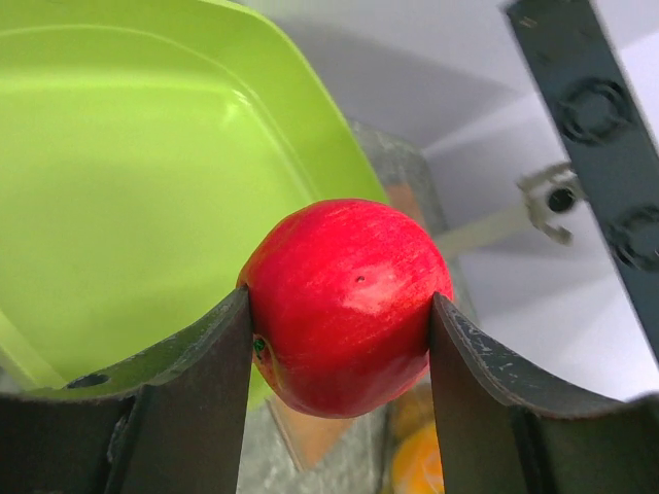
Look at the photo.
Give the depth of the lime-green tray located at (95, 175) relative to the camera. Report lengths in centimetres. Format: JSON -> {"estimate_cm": 32.6}
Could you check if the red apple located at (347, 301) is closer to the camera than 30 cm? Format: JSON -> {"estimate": true}
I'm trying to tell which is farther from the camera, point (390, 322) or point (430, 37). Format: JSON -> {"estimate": "point (430, 37)"}
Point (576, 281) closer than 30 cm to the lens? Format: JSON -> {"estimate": false}
